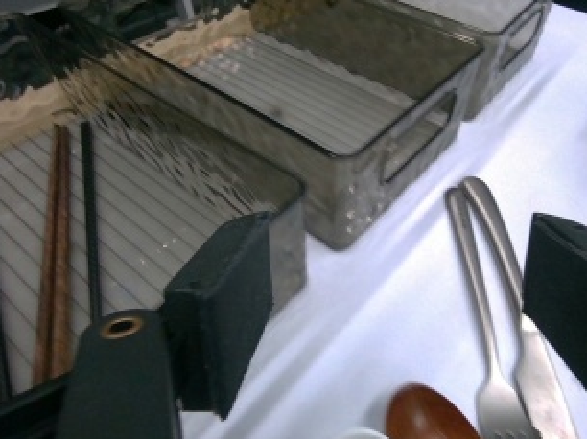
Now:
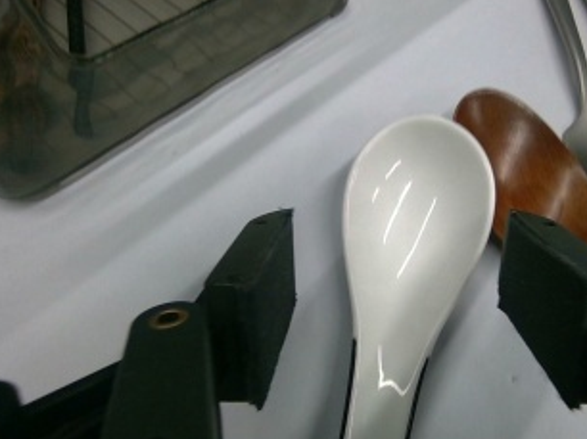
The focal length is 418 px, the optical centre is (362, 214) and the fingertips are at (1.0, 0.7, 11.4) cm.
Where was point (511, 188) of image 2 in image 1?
out of view
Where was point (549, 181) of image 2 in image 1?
out of view
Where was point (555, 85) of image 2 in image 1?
[469, 343]
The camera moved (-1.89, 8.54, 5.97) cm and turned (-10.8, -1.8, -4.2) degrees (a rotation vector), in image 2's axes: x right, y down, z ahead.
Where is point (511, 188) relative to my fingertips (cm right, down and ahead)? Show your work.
Same point in image 1: out of view, so can't triangulate
Estimated depth: about 11.5 cm
Right of the camera = (x - centre x) * depth / focal length = (511 - 362) * 11.5 / 418 = 4.1 cm
Down from the camera = (y - centre y) * depth / focal length = (188 - 214) * 11.5 / 418 = -0.7 cm
From the fingertips = (right, down, depth) - fingertips = (4.1, -0.7, 11.5) - (1.0, 0.7, 11.4) = (3.1, -1.4, 0.1) cm
If I closed now, would that point be between the fingertips? maybe
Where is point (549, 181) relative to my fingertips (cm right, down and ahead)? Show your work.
Same point in image 1: out of view, so can't triangulate
Estimated depth: about 12.2 cm
Right of the camera = (x - centre x) * depth / focal length = (549 - 362) * 12.2 / 418 = 5.5 cm
Down from the camera = (y - centre y) * depth / focal length = (181 - 214) * 12.2 / 418 = -1.0 cm
From the fingertips = (right, down, depth) - fingertips = (5.5, -1.0, 12.2) - (1.0, 0.7, 11.4) = (4.5, -1.7, 0.8) cm
If I closed now, would that point be between the fingertips? maybe
